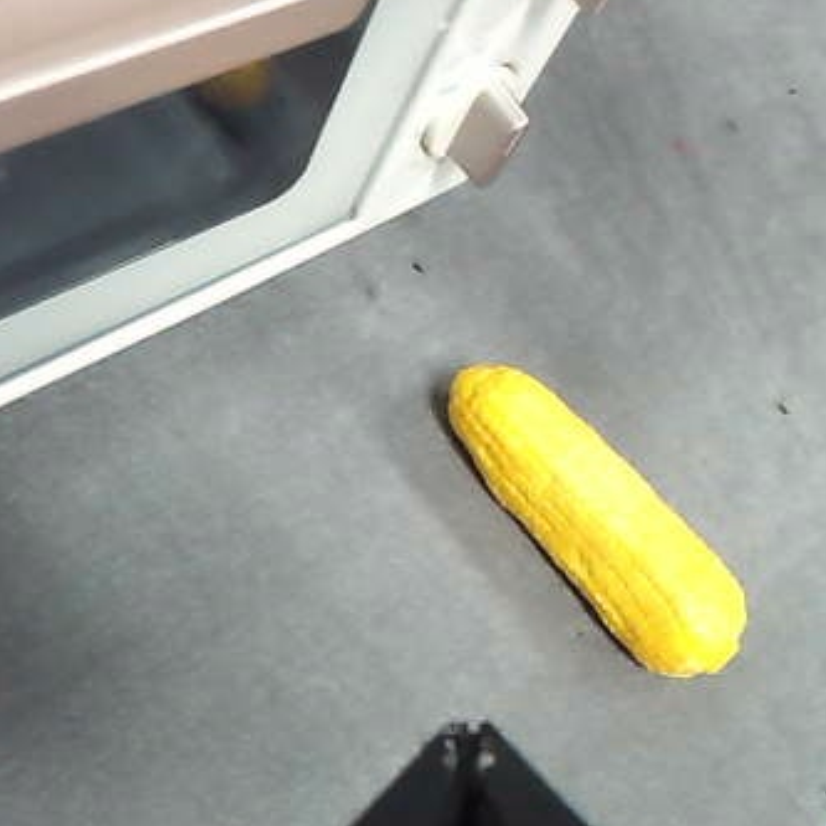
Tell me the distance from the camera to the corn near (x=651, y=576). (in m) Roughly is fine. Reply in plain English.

The depth is 0.37 metres.

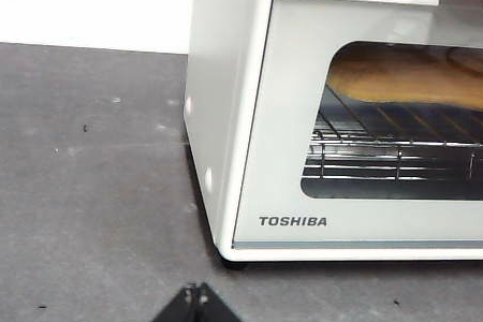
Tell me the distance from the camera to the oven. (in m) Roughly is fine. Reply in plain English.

The depth is 0.23 metres.

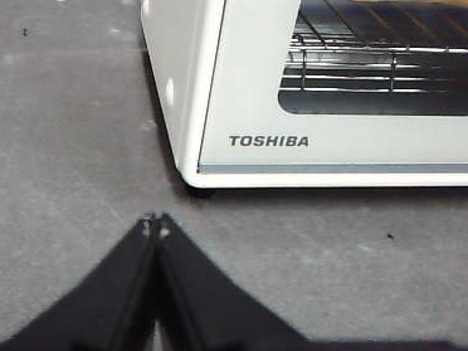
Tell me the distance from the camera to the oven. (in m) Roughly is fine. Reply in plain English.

The depth is 0.24 metres.

